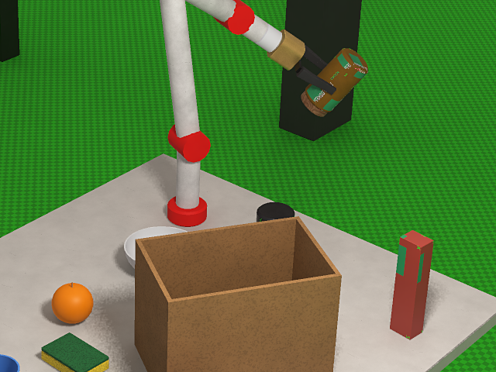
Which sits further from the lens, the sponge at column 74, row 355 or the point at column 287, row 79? My answer is the point at column 287, row 79.
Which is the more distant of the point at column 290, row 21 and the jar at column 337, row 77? the point at column 290, row 21
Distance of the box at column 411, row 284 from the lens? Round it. About 2.6 meters from the camera.
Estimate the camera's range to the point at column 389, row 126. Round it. The depth is 5.4 meters.
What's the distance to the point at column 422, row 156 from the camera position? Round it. About 5.2 meters from the camera.
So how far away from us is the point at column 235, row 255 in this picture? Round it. About 2.5 meters from the camera.
